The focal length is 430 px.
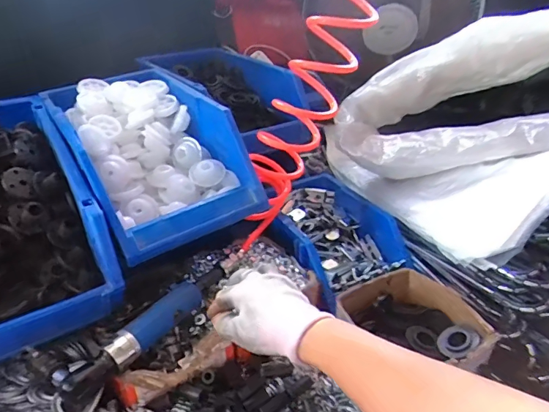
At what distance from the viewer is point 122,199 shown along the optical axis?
0.58m

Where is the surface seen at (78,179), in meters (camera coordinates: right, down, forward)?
(-0.230, -0.031, 0.511)

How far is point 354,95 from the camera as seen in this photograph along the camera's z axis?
671 mm

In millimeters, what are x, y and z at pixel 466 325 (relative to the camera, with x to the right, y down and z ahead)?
(226, 141, 512)

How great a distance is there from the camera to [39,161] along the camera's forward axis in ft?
1.81

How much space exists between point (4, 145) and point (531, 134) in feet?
2.17

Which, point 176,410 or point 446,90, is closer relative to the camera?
point 176,410

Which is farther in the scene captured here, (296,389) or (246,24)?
(246,24)

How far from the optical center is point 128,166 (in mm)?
586

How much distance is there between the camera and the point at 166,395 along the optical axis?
0.46 meters

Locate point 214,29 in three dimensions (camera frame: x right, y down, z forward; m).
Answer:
(-0.138, -0.403, 0.992)

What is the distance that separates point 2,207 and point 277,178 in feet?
1.17

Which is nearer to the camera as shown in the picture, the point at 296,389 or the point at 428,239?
the point at 296,389

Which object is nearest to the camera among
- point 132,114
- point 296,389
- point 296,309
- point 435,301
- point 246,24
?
point 296,309

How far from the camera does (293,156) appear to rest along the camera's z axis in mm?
636

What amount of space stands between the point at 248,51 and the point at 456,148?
0.54 m

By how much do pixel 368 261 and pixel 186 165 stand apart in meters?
0.30

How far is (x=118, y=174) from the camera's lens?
57.8 cm

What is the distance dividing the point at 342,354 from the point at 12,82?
1.14m

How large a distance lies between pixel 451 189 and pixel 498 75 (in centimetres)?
19.5

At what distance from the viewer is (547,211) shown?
48.8 cm

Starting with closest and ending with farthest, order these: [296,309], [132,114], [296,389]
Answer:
[296,309] → [296,389] → [132,114]

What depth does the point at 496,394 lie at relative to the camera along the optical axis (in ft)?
1.08
